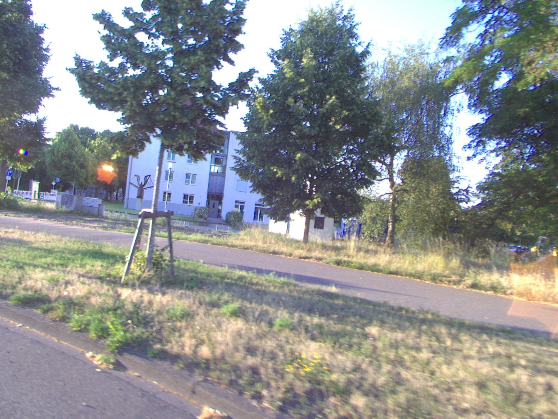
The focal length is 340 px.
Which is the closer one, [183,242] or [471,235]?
[183,242]

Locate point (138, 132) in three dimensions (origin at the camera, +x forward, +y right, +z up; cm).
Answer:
(582, -240, 127)

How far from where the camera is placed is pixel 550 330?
637 centimetres

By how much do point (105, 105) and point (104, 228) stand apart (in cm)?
1115

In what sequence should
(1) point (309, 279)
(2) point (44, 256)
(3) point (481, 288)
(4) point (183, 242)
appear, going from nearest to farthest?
(2) point (44, 256) → (1) point (309, 279) → (3) point (481, 288) → (4) point (183, 242)

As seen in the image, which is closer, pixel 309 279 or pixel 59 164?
pixel 309 279

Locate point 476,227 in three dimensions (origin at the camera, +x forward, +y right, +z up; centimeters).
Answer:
(2074, 1152, -103)

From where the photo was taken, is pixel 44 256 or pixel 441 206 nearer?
pixel 44 256

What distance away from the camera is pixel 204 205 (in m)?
47.1

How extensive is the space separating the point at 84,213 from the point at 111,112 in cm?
1932

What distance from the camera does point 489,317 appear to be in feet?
22.0

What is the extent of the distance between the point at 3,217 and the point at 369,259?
53.7ft

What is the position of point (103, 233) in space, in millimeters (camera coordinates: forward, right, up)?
(13137, -6889, -914)

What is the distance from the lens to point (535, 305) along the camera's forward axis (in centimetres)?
841

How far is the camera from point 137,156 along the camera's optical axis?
6659 mm

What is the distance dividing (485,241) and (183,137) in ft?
60.3

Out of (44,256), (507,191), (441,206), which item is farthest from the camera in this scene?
(507,191)

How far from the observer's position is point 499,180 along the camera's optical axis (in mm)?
19410

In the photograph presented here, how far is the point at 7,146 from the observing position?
1980cm

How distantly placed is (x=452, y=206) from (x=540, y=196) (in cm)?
472

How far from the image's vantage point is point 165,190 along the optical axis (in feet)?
150

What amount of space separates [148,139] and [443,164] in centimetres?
1525

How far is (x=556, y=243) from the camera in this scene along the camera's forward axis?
17241mm
